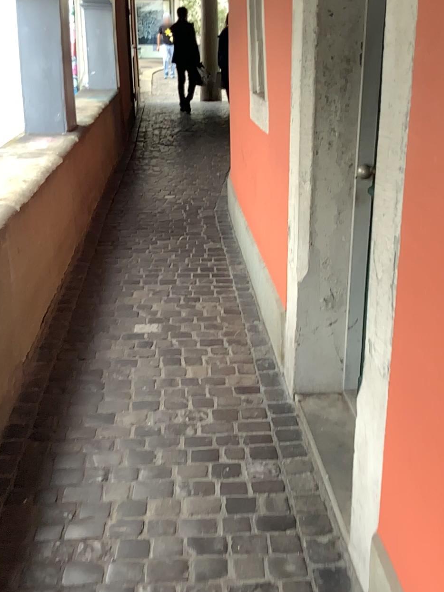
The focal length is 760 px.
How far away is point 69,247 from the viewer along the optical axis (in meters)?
4.24

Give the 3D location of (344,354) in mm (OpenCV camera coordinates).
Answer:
(434, 207, 2676)

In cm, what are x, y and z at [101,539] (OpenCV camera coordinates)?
(-33, 67, 207)

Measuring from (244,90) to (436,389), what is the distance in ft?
9.12

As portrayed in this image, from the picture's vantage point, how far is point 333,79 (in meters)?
2.42

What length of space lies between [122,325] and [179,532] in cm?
153

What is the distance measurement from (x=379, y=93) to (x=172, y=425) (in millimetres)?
1294

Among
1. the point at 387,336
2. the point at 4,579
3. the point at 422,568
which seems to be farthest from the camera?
the point at 4,579

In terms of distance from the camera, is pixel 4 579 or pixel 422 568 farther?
pixel 4 579

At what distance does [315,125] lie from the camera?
2456 mm

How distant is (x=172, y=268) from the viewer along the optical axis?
428 centimetres

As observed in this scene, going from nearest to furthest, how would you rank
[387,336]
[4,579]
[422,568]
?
[422,568] → [387,336] → [4,579]

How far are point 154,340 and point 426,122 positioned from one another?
7.30ft

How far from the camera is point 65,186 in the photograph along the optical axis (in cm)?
429

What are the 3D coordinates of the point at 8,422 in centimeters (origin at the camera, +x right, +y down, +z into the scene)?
(-75, 44, 267)

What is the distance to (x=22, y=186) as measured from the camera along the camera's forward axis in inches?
133

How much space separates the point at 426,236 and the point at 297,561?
1.06 metres

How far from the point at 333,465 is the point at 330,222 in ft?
2.63

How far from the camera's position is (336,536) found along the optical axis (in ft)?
6.73

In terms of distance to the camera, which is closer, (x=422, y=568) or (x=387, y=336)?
(x=422, y=568)

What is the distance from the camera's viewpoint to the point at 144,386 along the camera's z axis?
2.93 m

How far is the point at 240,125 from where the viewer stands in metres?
3.91
